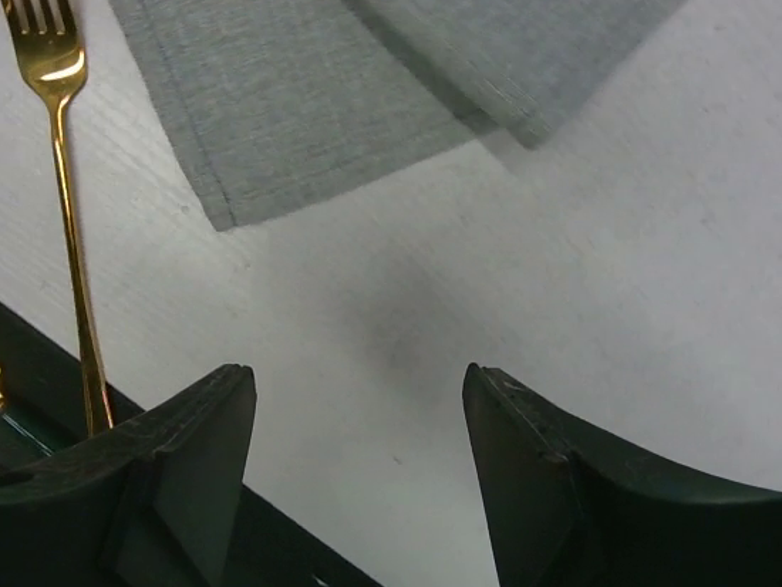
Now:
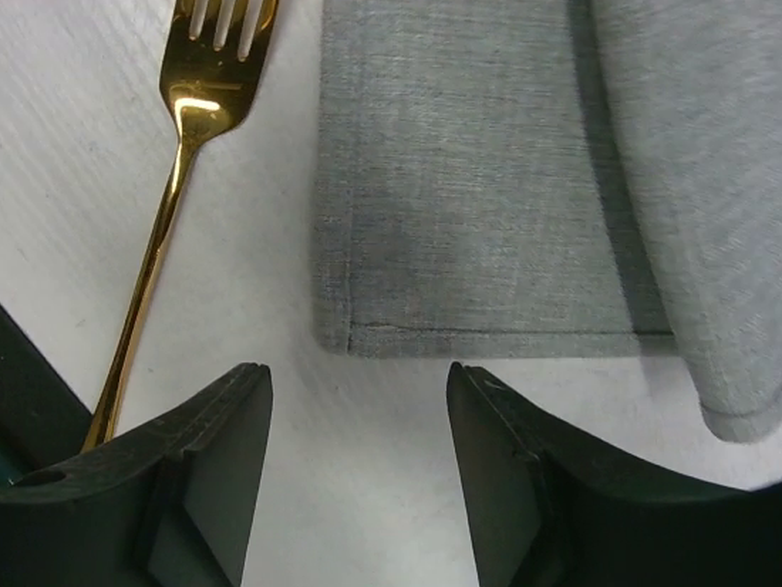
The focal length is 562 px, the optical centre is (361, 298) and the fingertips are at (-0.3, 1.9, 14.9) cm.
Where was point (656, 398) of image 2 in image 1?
[517, 172]
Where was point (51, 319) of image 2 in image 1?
[23, 289]
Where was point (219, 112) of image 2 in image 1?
[66, 78]
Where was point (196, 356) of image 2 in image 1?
[134, 278]
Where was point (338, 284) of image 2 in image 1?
[203, 172]
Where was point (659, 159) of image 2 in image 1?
out of view
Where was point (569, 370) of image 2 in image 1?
[424, 174]
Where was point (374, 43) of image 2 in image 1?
out of view
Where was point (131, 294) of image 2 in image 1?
[67, 246]
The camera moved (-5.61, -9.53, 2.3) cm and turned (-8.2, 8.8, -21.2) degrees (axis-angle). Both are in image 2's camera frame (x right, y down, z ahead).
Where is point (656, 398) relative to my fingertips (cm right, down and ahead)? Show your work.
Same point in image 1: (517, 172)
Lens distortion: small
Corrected for the turn = (517, 172) rotated by (8.2, -8.8, 21.2) degrees = (482, 143)
Disparity in y = 143 − 398 = -255 px
Pixels from centre = 143 − 298 = -155 px
Depth = (focal length × move down − pixels from centre × move ahead) ÷ disparity = (562 × (-9.53) − (-155) × 2.3) ÷ (-255) = (-5355.86 − (-356.5)) ÷ (-255) = -4999.36 ÷ (-255) = 19.6 cm
Right of the camera ≈ 10.4 cm
Down from the camera ≈ 3.6 cm
From the fingertips = (right, down, depth) − fingertips = (10.4, 3.6, 19.6) − (-0.3, 1.9, 14.9) = (10.7, 1.7, 4.7) cm
If I closed now, would that point be between the fingertips? no
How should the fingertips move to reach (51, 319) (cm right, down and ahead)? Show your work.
Same point in image 1: (23, 289)
Lens distortion: small
Corrected for the turn = (23, 289) rotated by (8.2, -8.8, 21.2) degrees = (-72, 46)
Disparity in y = 46 − 319 = -273 px
Pixels from centre = 46 − 298 = -252 px
Depth = (focal length × move down − pixels from centre × move ahead) ÷ disparity = (562 × (-9.53) − (-252) × 2.3) ÷ (-273) = (-5355.86 − (-579.6)) ÷ (-273) = -4776.26 ÷ (-273) = 17.5 cm
Right of the camera = (x − centre x) × depth ÷ focal length = (51 − 361) × 17.5 ÷ 562 = -9.7 cm
Down from the camera = (y − centre y) × depth ÷ focal length = (319 − 298) × 17.5 ÷ 562 = 0.7 cm
From the fingertips = (right, down, depth) − fingertips = (-9.7, 0.7, 17.5) − (-0.3, 1.9, 14.9) = (-9.4, -1.2, 2.6) cm
If I closed now, would that point be between the fingertips? no
